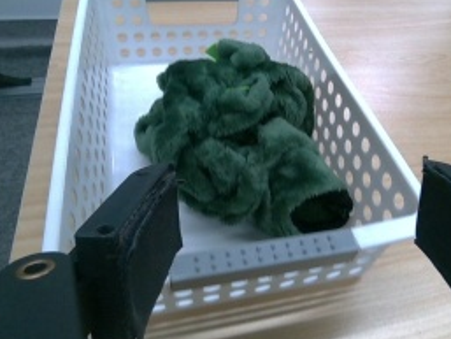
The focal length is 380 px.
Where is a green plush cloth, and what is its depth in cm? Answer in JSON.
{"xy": [227, 125], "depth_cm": 20.4}
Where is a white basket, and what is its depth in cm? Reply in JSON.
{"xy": [236, 266], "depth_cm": 15.1}
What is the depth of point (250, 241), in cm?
24.0
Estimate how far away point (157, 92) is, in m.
0.328
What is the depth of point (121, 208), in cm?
7.6
